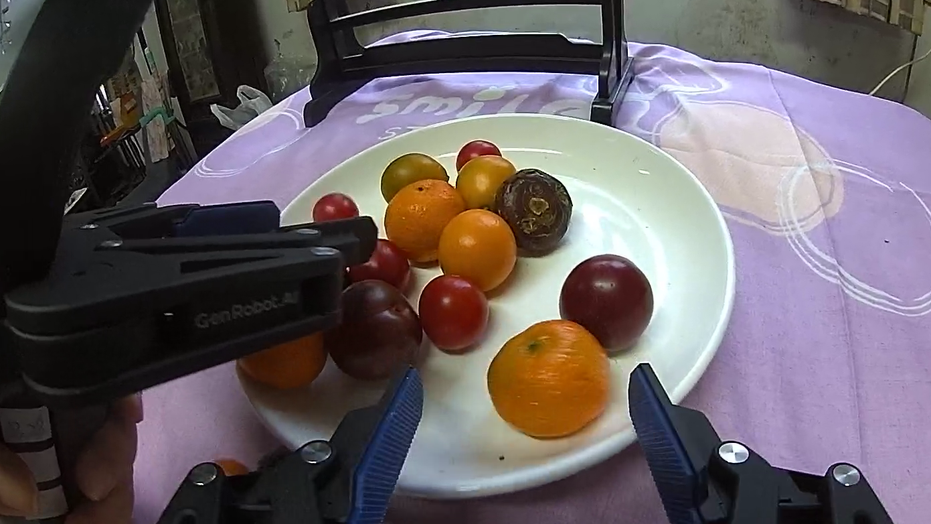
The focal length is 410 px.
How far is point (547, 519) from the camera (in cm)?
12.9
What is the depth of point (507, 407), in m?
0.14
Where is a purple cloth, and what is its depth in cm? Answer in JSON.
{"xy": [850, 262], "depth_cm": 18.9}
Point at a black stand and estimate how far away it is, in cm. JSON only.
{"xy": [348, 62], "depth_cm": 43.4}
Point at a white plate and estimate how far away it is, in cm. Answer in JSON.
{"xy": [642, 208], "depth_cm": 22.9}
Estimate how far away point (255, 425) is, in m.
0.16
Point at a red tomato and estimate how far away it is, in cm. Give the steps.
Pixel: (452, 307)
Opposite edges: (453, 276), (453, 351)
Span in the image = 351 − 276 = 75 px
Physical span ≈ 3.1 cm
Depth = focal length × physical span ÷ span in the image = 410 × 3.1 ÷ 75 = 16.9 cm
